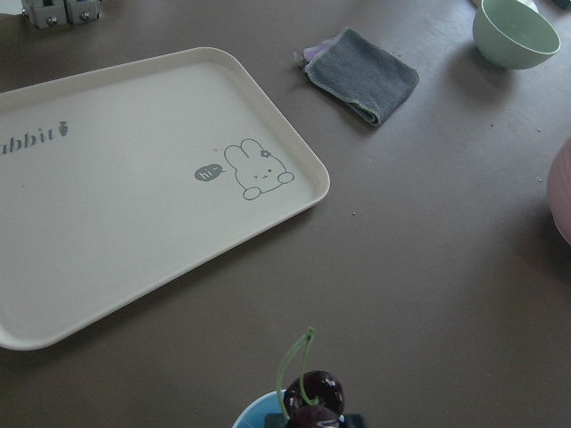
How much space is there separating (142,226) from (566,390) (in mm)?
411

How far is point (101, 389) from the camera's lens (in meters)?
0.28

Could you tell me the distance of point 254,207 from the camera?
15.13 inches

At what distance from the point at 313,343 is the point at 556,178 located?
313 mm

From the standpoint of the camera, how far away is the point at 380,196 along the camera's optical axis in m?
0.44

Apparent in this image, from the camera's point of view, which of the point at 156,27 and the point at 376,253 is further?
the point at 156,27

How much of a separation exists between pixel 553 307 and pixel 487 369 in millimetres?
121

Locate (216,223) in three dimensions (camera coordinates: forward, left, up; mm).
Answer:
(365, 61, -6)

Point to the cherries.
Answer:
(311, 396)

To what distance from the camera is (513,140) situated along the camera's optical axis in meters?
0.55

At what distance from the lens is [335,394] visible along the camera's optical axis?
20.0cm

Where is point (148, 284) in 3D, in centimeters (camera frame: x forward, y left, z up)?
(32.1, 10.6, -5.3)

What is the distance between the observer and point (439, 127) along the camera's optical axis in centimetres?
52.2

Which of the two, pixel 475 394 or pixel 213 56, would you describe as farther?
pixel 213 56

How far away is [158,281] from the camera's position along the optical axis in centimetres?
32.0

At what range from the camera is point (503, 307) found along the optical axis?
409 mm

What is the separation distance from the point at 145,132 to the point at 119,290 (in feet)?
0.51

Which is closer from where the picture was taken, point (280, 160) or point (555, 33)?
point (280, 160)
